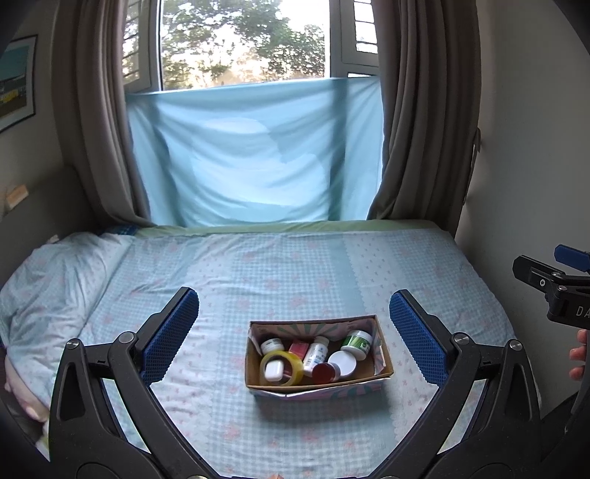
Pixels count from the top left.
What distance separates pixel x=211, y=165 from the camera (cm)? 106.7
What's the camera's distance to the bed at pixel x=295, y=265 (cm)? 79.1
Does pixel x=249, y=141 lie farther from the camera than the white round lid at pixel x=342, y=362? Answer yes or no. yes
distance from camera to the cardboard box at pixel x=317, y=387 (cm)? 37.1
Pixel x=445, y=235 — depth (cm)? 89.6
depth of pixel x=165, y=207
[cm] 120.1
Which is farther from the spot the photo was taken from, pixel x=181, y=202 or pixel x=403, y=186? pixel x=181, y=202
